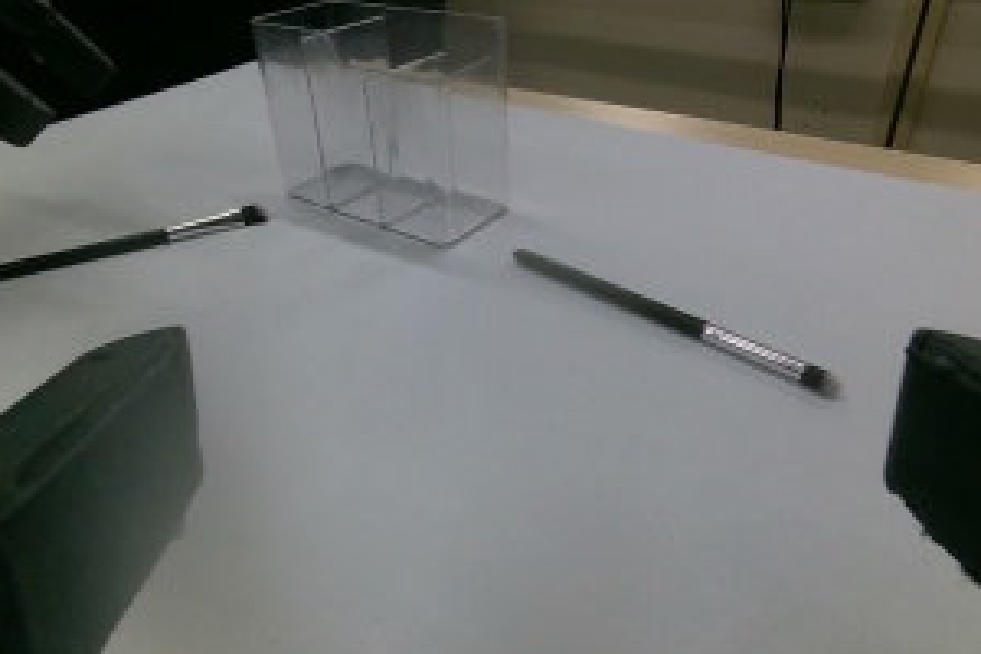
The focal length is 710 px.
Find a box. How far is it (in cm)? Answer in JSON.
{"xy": [387, 116], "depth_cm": 33.5}
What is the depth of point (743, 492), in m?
0.22
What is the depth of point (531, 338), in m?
0.29
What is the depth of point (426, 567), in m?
0.20
